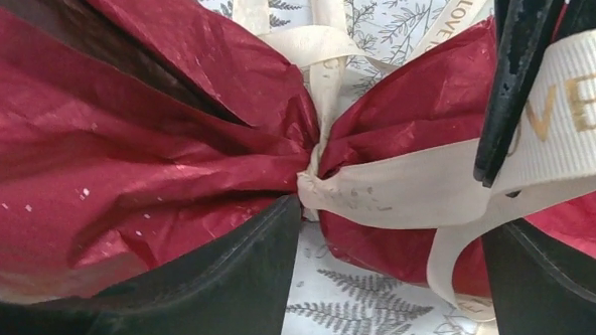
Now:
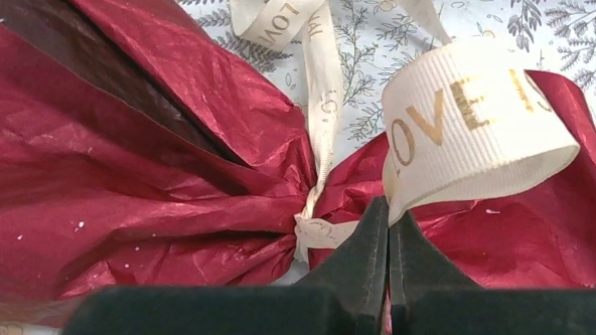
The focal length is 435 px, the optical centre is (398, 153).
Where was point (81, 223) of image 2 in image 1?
[85, 191]
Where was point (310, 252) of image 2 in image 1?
[321, 212]
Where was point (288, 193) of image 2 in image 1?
[291, 151]
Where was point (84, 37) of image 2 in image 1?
[71, 8]
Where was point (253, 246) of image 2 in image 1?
[260, 206]
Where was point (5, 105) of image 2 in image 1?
[8, 87]
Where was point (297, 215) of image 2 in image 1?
[301, 173]
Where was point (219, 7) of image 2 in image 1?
out of view
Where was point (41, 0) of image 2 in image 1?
out of view
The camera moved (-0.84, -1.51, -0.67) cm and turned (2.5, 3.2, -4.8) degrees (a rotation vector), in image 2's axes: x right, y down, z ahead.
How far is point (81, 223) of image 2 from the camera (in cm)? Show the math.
In image 1: (85, 191)
Lens distortion: small
Corrected for the turn = (85, 191) rotated by (-2.5, -3.2, 4.8) degrees = (42, 184)
Parallax in x = 42 − 81 = -39 px
Pixels from centre = 42 − 398 = -356 px
Depth = (focal length × move right − pixels from centre × move ahead) / parallax = (435 × (-0.84) − (-356) × (-0.67)) / (-39) = (-365.4 − 238.52) / (-39) = -603.92 / (-39) = 15.5 cm
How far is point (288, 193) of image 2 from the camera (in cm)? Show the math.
In image 1: (291, 151)
Lens distortion: small
Corrected for the turn = (291, 151) rotated by (-2.5, -3.2, 4.8) degrees = (265, 160)
Parallax in y = 160 − 193 = -33 px
Pixels from centre = 160 − 153 = 7 px
Depth = (focal length × move down − pixels from centre × move ahead) / parallax = (435 × (-1.51) − 7 × (-0.67)) / (-33) = (-656.85 − (-4.69)) / (-33) = -652.16 / (-33) = 19.8 cm
